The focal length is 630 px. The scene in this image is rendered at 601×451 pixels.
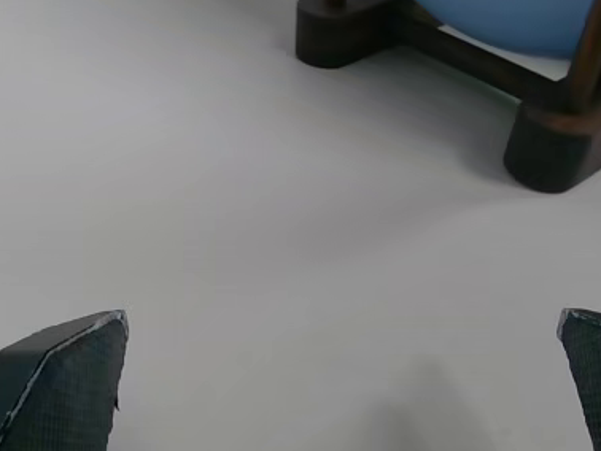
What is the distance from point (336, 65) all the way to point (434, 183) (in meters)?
0.07

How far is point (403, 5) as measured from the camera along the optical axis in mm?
236

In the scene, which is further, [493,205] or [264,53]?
[264,53]

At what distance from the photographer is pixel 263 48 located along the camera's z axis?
24.8 centimetres

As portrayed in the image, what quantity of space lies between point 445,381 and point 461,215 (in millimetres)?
61

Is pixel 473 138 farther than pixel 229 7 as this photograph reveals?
No

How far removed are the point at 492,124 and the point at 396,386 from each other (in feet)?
0.39

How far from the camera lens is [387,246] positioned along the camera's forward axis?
0.546 ft

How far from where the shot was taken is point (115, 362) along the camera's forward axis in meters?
0.09

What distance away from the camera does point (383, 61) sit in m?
0.24

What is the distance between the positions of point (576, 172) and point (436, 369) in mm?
86

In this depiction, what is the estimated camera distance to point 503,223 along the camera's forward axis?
17.8 centimetres

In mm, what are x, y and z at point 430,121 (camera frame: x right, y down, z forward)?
(44, -35, 216)

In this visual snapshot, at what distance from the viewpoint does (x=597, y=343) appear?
9.1cm

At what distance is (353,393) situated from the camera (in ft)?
0.42

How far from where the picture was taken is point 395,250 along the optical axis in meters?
0.17

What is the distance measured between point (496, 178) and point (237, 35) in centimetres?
12.2

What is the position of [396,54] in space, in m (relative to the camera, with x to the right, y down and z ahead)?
(0.037, -0.066, 0.250)

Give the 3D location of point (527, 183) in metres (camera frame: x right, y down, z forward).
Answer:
(0.067, -0.012, 0.188)

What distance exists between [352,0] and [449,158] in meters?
0.07
